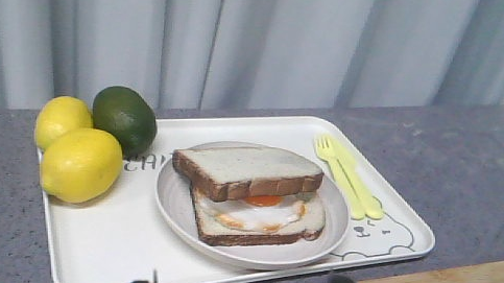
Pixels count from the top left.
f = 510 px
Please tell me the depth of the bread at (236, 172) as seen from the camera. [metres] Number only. 0.488
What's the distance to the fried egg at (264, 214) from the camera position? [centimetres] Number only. 49.3
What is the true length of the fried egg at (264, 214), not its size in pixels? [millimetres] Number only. 97
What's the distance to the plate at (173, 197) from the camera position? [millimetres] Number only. 531
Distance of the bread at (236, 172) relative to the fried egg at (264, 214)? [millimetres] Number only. 49
